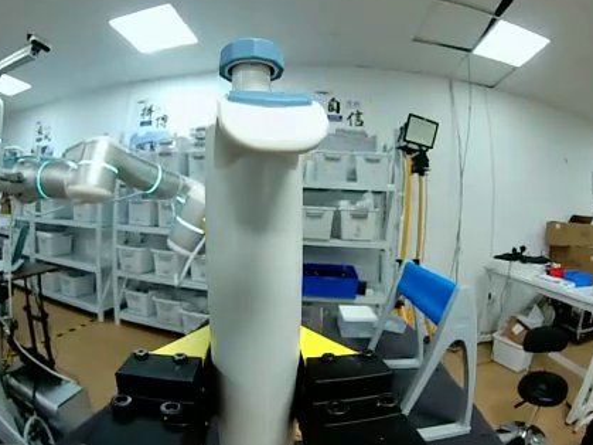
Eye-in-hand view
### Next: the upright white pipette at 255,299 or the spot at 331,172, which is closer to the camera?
The upright white pipette at 255,299 is in front.

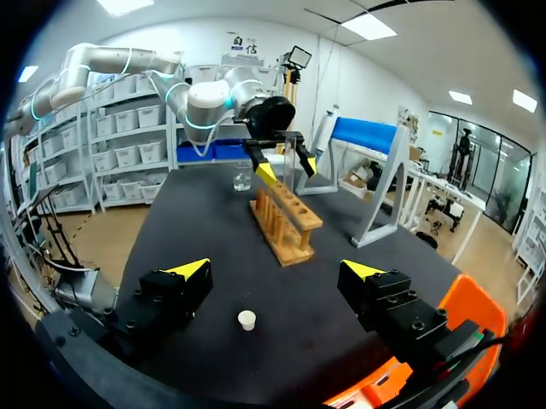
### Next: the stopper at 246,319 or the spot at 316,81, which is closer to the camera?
The stopper at 246,319 is in front.

